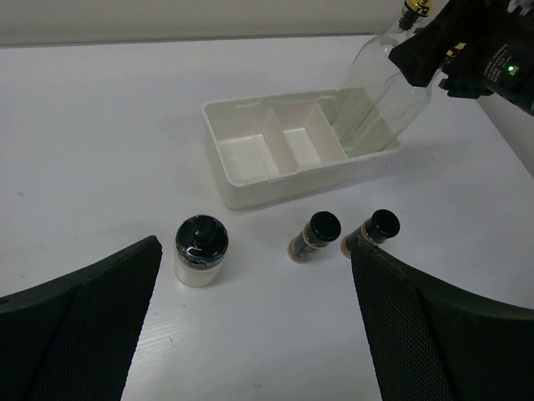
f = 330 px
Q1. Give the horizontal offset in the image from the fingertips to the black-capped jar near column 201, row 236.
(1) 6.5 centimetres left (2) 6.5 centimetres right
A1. 1

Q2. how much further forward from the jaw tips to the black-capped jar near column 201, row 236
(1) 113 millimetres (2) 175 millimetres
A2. 1

